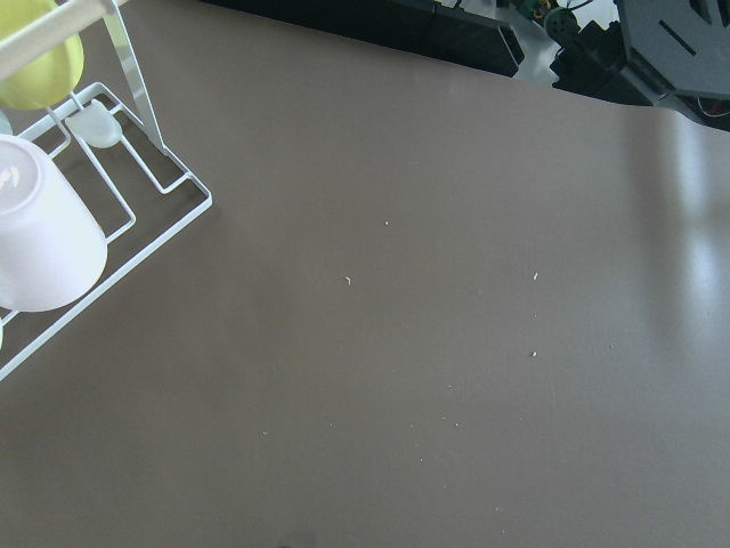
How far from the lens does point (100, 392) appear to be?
38.9 cm

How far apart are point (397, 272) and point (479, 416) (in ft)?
0.460

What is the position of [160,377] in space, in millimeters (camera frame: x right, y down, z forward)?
(-155, 76, 401)

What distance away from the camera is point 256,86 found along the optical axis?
1.555 ft

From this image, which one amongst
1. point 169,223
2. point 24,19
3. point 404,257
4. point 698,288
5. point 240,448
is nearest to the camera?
point 24,19

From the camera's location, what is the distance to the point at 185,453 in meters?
0.392

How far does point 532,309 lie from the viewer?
1.582ft

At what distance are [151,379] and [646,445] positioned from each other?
42.7 centimetres

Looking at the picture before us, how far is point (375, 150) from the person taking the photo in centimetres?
48.5

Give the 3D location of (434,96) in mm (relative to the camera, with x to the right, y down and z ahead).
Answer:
(66, -174, 512)

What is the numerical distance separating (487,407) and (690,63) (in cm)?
43.4

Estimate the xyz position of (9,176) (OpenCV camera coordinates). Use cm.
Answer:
(-17.2, -4.9, 25.6)

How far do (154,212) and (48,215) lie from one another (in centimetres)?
16.4

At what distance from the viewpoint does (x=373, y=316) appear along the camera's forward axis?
0.448 m

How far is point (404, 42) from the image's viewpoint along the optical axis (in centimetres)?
51.0

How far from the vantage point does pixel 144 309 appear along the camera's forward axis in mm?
409

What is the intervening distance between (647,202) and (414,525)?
1.269ft

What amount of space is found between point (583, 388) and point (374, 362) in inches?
7.60

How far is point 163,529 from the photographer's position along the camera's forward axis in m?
0.377

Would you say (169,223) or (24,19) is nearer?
(24,19)

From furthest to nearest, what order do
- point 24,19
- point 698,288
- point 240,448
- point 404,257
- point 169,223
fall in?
point 698,288 → point 404,257 → point 169,223 → point 240,448 → point 24,19

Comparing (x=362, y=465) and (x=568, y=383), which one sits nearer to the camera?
(x=362, y=465)

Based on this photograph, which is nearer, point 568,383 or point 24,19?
point 24,19
